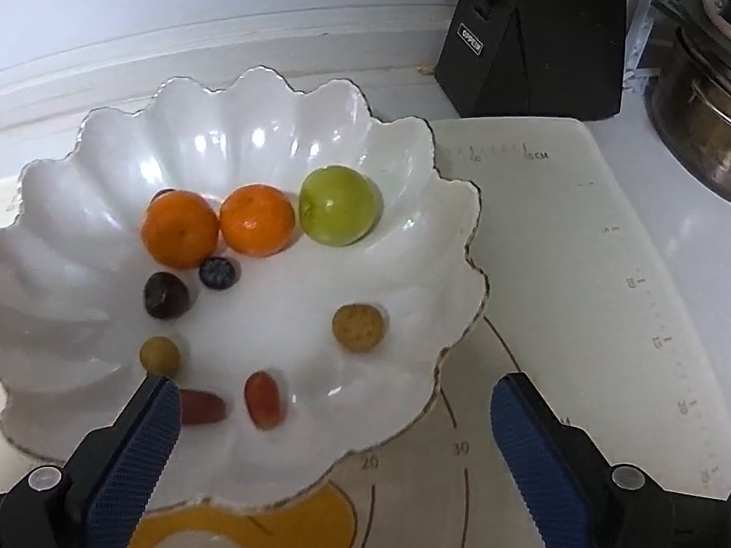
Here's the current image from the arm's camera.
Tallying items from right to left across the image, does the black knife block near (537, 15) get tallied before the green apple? Yes
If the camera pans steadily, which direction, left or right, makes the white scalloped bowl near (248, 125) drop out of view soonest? Right
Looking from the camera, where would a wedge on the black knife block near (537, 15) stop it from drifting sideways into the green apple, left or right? Left
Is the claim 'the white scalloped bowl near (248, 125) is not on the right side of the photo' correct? Yes
